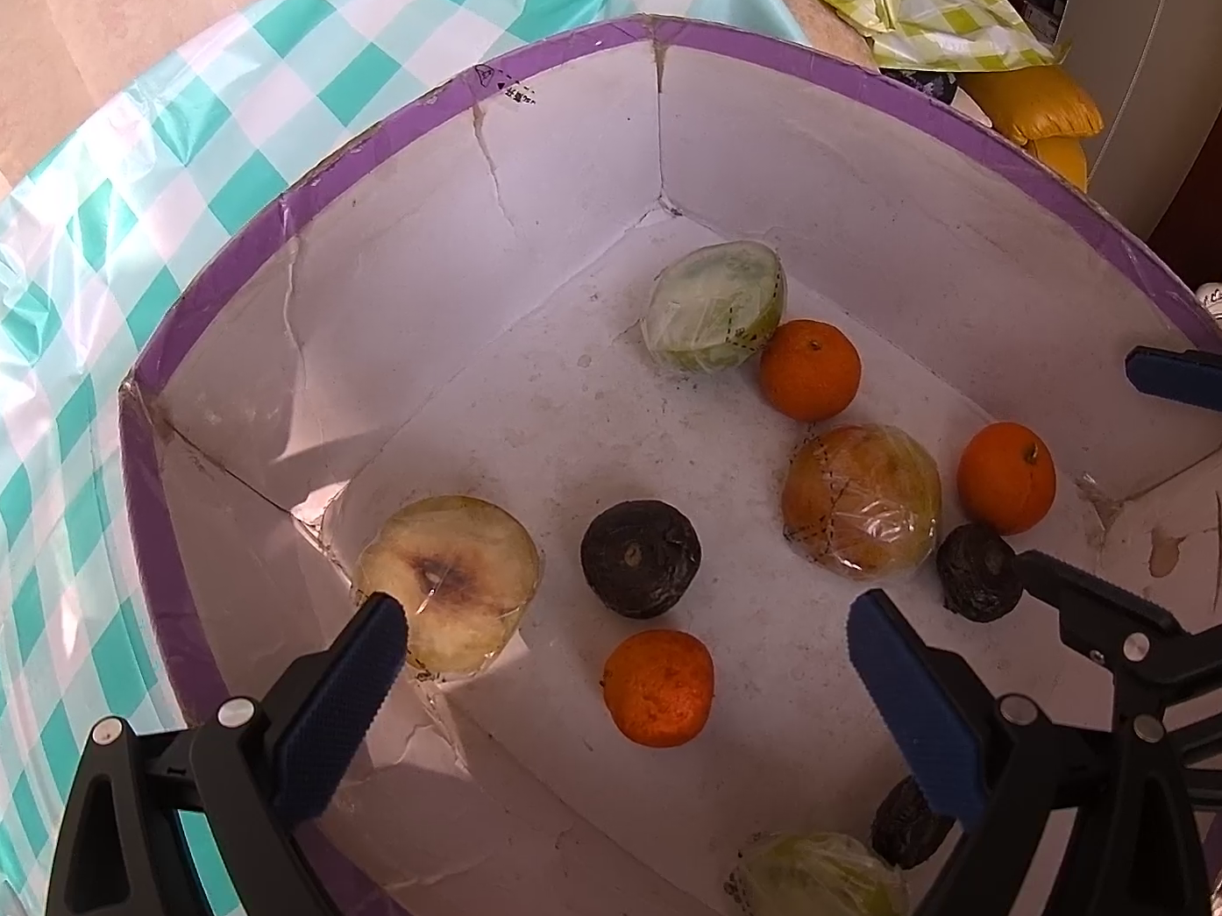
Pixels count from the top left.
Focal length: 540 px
**If a waterline drawn on the image rose steadily from its bottom edge, which of the orange seen at (660, 689) or the dark wrinkled fruit seen at (641, 547) would it reach last?**
The dark wrinkled fruit.

**Does a band rising from the image's bottom edge touch the dark wrinkled fruit seen at (641, 547) before it touches the orange seen at (660, 689)?**
No.

